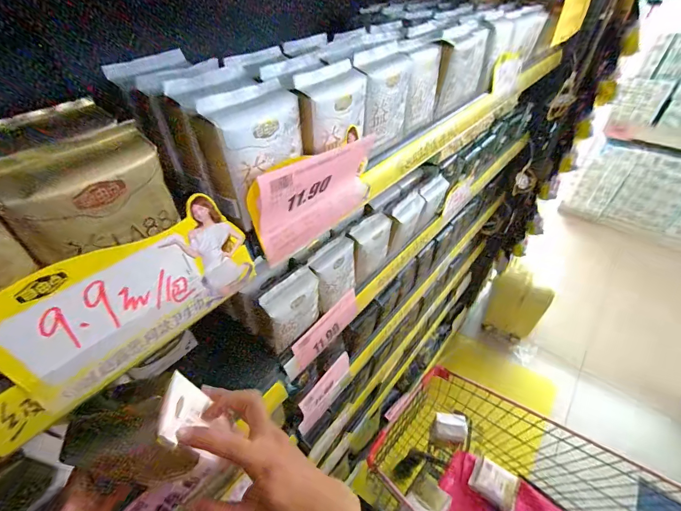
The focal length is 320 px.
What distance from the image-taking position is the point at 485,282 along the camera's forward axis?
65.18 inches

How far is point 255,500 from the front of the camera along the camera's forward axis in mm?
305

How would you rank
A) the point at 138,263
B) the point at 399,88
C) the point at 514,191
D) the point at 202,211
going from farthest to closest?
1. the point at 514,191
2. the point at 399,88
3. the point at 202,211
4. the point at 138,263

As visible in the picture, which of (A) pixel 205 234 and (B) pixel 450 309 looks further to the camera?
(B) pixel 450 309

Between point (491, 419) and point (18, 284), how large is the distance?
3.439 ft

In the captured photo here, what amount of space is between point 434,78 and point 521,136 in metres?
0.705

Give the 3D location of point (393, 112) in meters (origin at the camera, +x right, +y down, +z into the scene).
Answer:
(0.068, -0.183, 0.414)

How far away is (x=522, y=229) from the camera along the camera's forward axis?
4.494 feet

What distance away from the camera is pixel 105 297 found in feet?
0.746

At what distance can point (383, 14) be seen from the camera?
676 millimetres

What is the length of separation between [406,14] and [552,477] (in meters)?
1.216

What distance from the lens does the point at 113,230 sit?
217 millimetres

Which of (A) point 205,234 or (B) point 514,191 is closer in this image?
(A) point 205,234

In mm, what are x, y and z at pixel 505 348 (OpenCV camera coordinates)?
(860, 482, 1681)

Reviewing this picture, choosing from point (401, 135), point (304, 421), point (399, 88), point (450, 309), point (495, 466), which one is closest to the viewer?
point (399, 88)

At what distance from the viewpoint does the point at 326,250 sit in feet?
1.649

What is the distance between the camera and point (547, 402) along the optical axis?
1597mm

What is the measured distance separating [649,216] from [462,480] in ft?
7.442

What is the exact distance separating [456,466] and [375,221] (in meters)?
0.845

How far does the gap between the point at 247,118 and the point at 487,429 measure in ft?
3.436

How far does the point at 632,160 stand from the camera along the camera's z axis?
198.5 cm

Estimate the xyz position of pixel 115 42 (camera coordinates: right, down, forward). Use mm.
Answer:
(-251, -237, 359)

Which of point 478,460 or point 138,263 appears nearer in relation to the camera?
point 138,263
